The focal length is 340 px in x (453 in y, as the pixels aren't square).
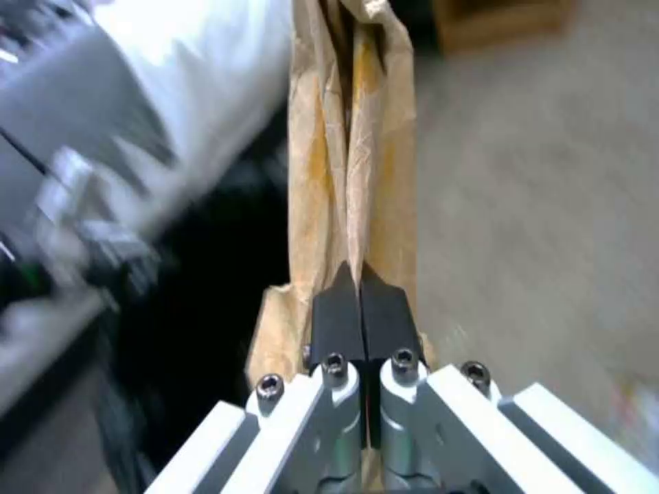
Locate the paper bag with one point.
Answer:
(350, 158)

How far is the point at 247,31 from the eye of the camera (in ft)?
2.404

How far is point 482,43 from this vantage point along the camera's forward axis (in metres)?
1.213

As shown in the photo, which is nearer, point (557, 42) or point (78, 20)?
point (78, 20)

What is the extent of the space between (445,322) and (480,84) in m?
0.722

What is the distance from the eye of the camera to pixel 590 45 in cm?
93.3

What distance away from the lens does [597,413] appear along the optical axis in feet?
1.398

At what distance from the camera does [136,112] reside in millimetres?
595

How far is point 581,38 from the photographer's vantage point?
0.972 meters

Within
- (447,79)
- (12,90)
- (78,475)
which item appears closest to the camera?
(12,90)

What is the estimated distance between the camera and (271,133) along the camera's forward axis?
2.841 ft

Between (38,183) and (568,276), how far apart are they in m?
0.854

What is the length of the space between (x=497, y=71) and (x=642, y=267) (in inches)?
27.75

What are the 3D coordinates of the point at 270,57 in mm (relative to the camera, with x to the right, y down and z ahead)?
(-138, -323, 780)

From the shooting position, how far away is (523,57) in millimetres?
1046

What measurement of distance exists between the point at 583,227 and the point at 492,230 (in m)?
0.149

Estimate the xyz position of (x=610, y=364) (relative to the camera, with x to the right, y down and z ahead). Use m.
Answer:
(0.379, 0.122, 0.452)

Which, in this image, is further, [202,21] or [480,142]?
[480,142]
